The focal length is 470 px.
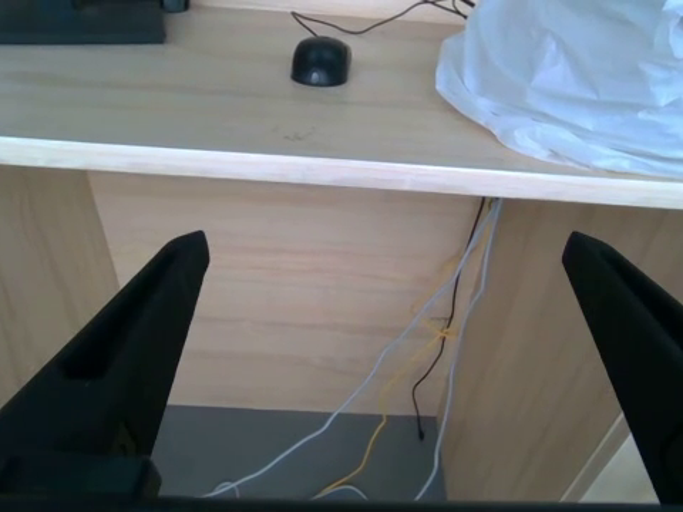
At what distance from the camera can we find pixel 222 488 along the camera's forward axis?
1080 mm

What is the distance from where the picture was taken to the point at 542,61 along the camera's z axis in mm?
283

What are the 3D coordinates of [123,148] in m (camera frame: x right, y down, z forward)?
(-0.133, -0.066, 0.291)

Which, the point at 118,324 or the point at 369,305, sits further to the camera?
the point at 369,305

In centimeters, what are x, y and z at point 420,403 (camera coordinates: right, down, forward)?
(20.2, 37.4, 116.5)

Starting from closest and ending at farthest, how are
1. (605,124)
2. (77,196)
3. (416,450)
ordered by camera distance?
1. (605,124)
2. (77,196)
3. (416,450)

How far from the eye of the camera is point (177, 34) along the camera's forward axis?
0.539 m

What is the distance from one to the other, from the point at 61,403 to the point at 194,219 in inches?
33.32

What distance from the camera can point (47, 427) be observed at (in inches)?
2.77

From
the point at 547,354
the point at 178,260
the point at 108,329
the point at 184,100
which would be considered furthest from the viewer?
the point at 547,354

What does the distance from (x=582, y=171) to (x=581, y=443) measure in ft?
1.274

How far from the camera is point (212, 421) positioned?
118.7 centimetres

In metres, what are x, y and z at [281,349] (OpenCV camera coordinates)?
(-0.141, 0.223, 1.104)

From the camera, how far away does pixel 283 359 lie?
44.34 inches

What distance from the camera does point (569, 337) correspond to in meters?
0.570

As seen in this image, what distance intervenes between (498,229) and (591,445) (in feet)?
1.292

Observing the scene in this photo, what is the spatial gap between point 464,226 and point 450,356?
1.088ft

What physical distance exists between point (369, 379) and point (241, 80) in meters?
0.875

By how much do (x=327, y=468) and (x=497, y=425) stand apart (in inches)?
19.29

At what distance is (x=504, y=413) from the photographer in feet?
2.489

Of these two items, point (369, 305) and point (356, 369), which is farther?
point (356, 369)

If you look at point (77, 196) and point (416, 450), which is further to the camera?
point (416, 450)

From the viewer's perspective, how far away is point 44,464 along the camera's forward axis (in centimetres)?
6.5
